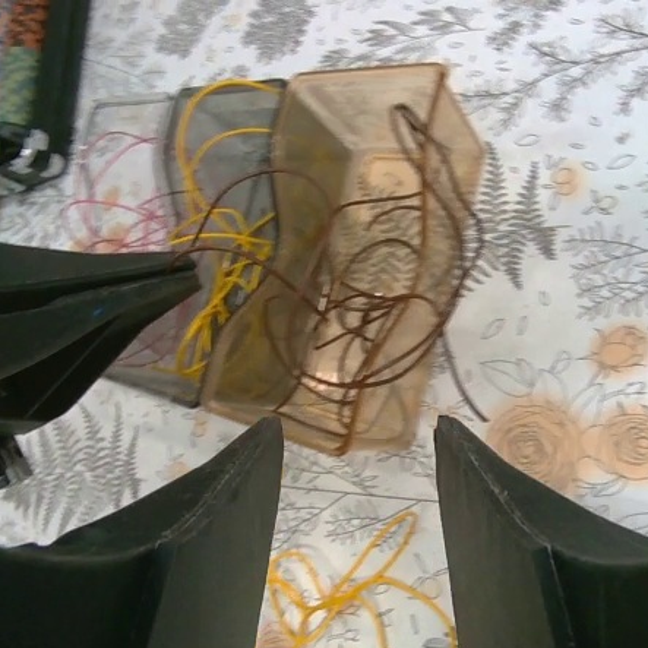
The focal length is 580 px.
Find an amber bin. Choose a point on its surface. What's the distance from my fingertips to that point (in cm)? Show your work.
Where the fingertips would meet: at (358, 431), depth ≈ 14.9 cm
Amber bin: at (335, 138), depth ≈ 30.4 cm
Ahead = object depth - fingertip depth = 30.4 - 14.9 = 15.5 cm
Right of the fingertips ≈ -1.3 cm
Down from the fingertips ≈ -13.5 cm
Total distance = √(ahead² + right² + down²) = √(15.5² + (-1.3)² + (-13.5)²) = 20.6 cm
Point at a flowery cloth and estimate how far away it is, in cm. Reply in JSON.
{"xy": [641, 328], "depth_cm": 23.3}
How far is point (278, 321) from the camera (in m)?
0.293
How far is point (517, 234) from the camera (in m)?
0.266
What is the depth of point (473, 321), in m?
0.270
